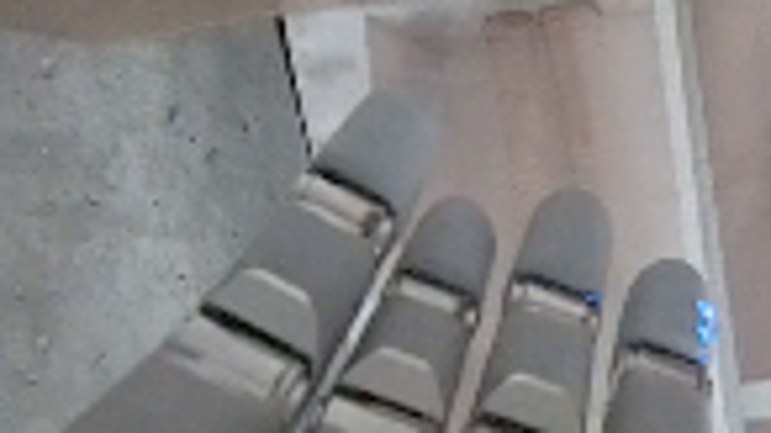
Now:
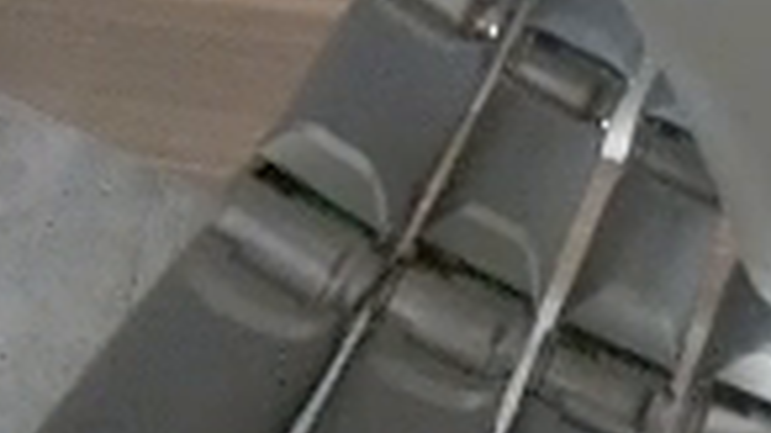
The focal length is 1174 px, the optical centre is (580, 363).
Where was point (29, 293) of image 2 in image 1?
out of view
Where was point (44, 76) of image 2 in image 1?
out of view
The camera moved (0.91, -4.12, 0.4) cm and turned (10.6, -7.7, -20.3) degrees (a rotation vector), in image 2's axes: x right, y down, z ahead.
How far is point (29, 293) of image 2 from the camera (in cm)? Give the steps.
Match in image 1: out of view, so can't triangulate
Depth ≈ 42.5 cm
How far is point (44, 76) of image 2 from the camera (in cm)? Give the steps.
Match in image 1: out of view, so can't triangulate
Depth ≈ 35.3 cm
